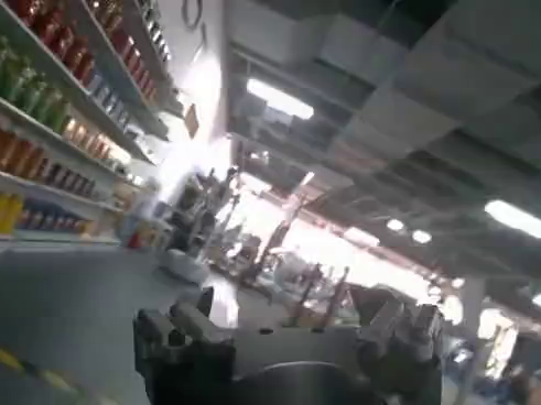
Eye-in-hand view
depth from camera for pixel (273, 175)
Tell me briefly. Answer: About 28 ft.
Depth to pixel (249, 59), please. Tell me briefly. Answer: It's about 21 ft away.
Find the depth of pixel (345, 32). Tell me briefly. Answer: I'd say 15 ft.
Who's closer to the camera, pixel (101, 118) or pixel (53, 338)? Tell me briefly. Answer: Pixel (53, 338) is closest.
What is the distance between pixel (53, 338) and pixel (101, 118), measured point to point? Tell me briefly. Answer: Looks like 6 ft.
Compared with pixel (128, 64), is pixel (61, 249) farther from the camera? Answer: yes
distance pixel (273, 175) and pixel (61, 249)
Tell me briefly. Answer: The distance is about 19 ft.
